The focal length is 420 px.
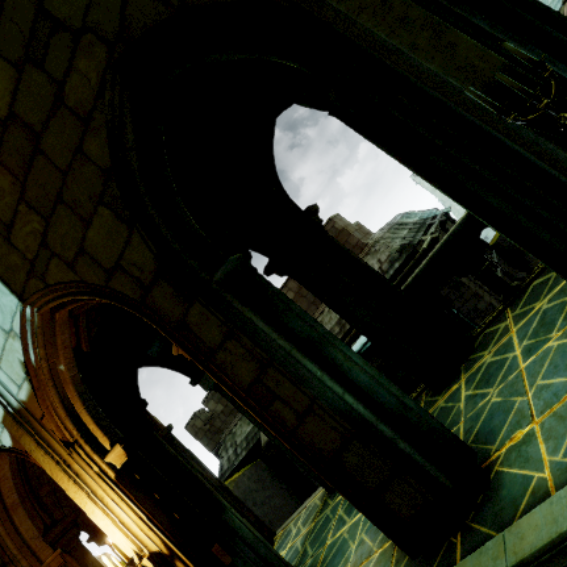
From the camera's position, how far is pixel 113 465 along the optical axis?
214 inches

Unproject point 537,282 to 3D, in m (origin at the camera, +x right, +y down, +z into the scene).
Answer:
(3.56, -0.04, 5.79)

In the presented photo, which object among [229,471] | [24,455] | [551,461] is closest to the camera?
[551,461]

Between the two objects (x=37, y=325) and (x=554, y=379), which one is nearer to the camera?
(x=554, y=379)

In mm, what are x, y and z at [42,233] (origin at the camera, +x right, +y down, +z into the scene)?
(-2599, -563, 4616)

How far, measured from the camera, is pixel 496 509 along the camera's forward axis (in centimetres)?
334

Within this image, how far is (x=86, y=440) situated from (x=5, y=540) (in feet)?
9.70

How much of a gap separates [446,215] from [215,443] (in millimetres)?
17622

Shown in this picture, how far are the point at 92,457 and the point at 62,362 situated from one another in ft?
4.00

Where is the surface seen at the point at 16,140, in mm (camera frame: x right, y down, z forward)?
(-2796, -1523, 4397)

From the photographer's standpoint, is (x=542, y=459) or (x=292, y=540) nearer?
(x=542, y=459)

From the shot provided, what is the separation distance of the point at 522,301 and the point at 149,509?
5479 millimetres

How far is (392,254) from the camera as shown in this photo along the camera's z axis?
15.7 metres

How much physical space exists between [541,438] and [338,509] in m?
4.28

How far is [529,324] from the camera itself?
5.08 metres

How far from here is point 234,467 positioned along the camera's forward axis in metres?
21.3

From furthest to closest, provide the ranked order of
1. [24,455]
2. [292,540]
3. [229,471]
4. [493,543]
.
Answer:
1. [229,471]
2. [292,540]
3. [24,455]
4. [493,543]

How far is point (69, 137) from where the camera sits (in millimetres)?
4099

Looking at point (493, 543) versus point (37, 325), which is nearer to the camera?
point (493, 543)

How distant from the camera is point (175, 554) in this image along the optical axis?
519 centimetres

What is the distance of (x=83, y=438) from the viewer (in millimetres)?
5431

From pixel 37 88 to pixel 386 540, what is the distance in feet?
19.2

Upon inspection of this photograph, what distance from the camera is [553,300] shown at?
4.93m
